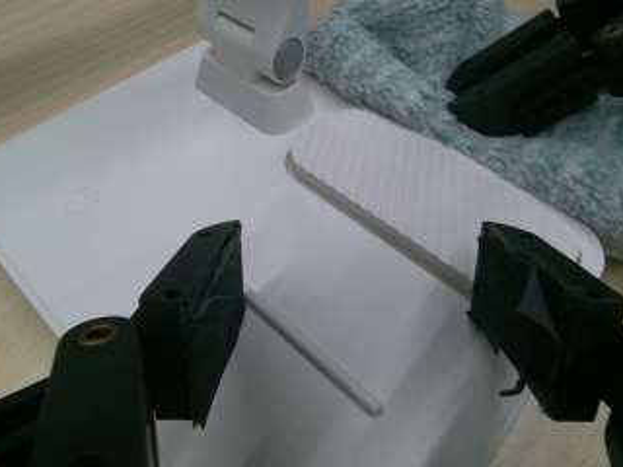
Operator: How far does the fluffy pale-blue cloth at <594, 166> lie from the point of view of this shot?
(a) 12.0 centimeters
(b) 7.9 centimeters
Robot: (a) 12.0 centimeters
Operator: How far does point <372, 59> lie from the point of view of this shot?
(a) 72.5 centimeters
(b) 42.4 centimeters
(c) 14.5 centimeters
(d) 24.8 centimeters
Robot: (c) 14.5 centimeters
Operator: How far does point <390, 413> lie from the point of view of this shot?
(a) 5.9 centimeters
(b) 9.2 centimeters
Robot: (b) 9.2 centimeters
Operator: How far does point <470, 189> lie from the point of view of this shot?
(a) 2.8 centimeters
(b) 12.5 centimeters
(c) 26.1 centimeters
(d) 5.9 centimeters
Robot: (b) 12.5 centimeters
